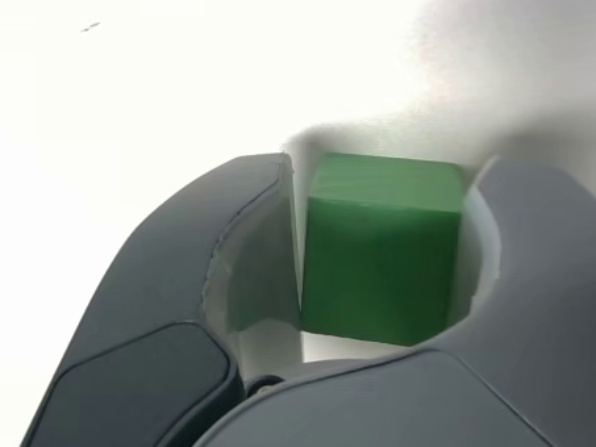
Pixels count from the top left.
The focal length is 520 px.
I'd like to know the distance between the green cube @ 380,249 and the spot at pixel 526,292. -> Approximately 5.1 cm.
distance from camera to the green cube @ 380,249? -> I'd estimate 12.0 cm.
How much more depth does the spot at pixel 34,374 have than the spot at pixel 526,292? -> That's about 15.2 cm.
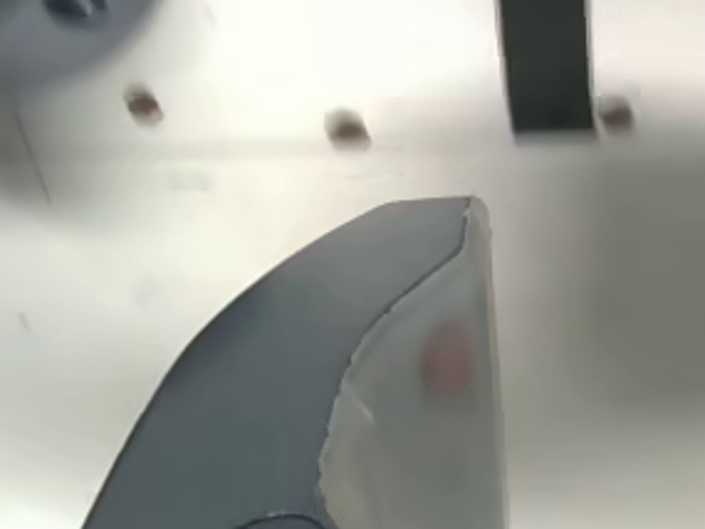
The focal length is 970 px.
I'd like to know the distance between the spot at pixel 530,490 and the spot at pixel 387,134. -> Approximately 12.5 cm.
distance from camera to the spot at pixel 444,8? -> I'd estimate 21.5 cm.
